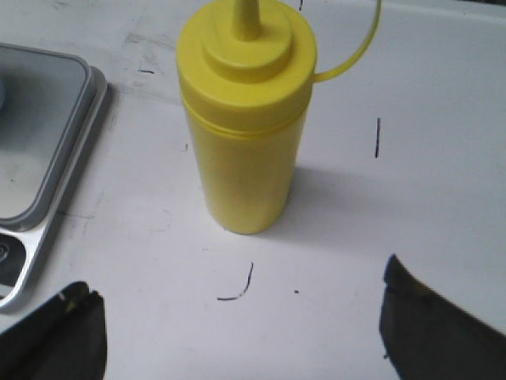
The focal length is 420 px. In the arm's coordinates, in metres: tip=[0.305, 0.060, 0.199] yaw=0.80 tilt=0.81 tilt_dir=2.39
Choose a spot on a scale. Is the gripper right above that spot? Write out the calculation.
Scale: at (19, 159)
Spot straight below the gripper: (248, 362)
Offset right in the image ≈ -0.161 m
Offset up in the image ≈ 0.137 m
Image right, in the arm's axes = (cos(yaw), sin(yaw)) = (cos(0.80), sin(0.80)) = (0.697, 0.717)
Image up, in the arm's axes = (-sin(yaw), cos(yaw)) = (-0.717, 0.697)
Move = offset right × image right + offset up × image up = -0.161 × (0.697, 0.717) + 0.137 × (-0.717, 0.697) = (-0.210, -0.020) m
New position = tip + move = (0.305, 0.060) + (-0.210, -0.020) = (0.095, 0.040) m
Distance to move = √((-0.210)² + (-0.020)²) = 0.211 m
Lined up (within 0.02 m)? 0.211 ≥ 0.02, so no
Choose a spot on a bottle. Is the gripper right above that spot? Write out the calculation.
Bottle: at (246, 53)
Spot straight below the gripper: (248, 362)
Offset right in the image ≈ 0.004 m
Offset up in the image ≈ 0.099 m
Image right, in the arm's axes = (cos(yaw), sin(yaw)) = (cos(0.80), sin(0.80)) = (0.697, 0.717)
Image up, in the arm's axes = (-sin(yaw), cos(yaw)) = (-0.717, 0.697)
Move = offset right × image right + offset up × image up = 0.004 × (0.697, 0.717) + 0.099 × (-0.717, 0.697) = (-0.068, 0.072) m
New position = tip + move = (0.305, 0.060) + (-0.068, 0.072) = (0.237, 0.132) m
Distance to move = √((-0.068)² + 0.072²) = 0.099 m
Lined up (within 0.02 m)? 0.099 ≥ 0.02, so no
